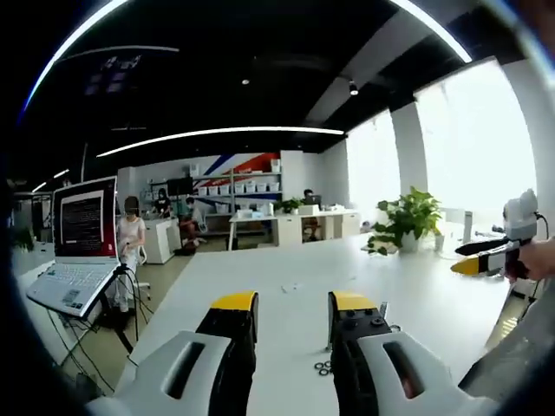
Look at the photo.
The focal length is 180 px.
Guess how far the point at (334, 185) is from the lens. Its depth is about 4.87 meters.
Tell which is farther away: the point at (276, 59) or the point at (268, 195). The point at (268, 195) is further away.
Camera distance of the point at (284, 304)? About 0.52 meters.
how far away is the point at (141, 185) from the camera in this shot Close to 3.82 meters.
